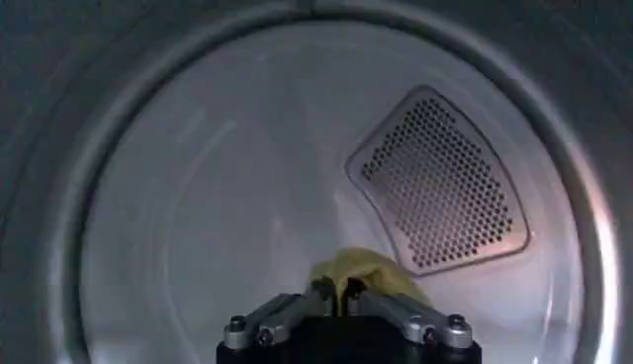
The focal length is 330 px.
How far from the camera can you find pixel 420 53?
408 mm

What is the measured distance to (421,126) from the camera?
1.343 feet

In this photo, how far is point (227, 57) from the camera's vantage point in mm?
408

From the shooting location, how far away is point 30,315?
13.18 inches

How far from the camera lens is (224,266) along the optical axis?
411mm

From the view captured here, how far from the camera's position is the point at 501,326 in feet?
1.232

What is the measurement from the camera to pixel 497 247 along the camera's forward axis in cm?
38.8

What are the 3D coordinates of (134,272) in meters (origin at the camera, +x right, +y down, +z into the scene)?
(-0.223, 0.105, 0.394)

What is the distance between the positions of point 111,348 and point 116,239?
0.123 m

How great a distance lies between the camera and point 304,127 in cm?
42.2

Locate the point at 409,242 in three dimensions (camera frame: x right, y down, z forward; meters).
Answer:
(0.115, 0.070, 0.406)

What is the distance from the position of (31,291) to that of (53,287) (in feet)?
0.066

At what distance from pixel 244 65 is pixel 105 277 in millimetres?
307

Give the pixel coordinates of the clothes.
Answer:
(361, 272)

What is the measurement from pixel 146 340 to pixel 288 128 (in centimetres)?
30.9
